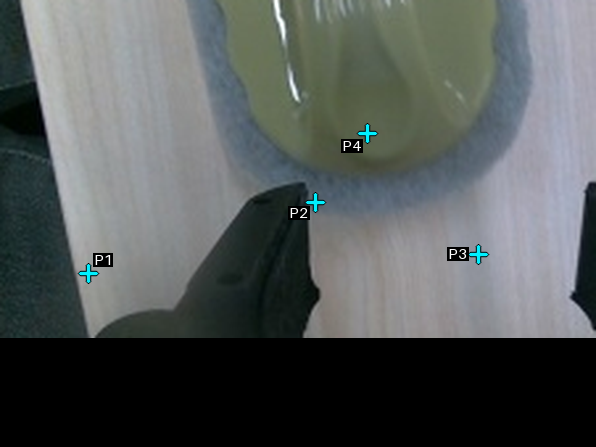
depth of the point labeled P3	16.0 centimeters.
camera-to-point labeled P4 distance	13.3 centimeters.
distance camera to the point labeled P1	18.0 centimeters.
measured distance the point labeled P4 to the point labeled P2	3.9 centimeters.
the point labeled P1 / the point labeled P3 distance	11.5 centimeters.
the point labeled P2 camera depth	16.7 centimeters.
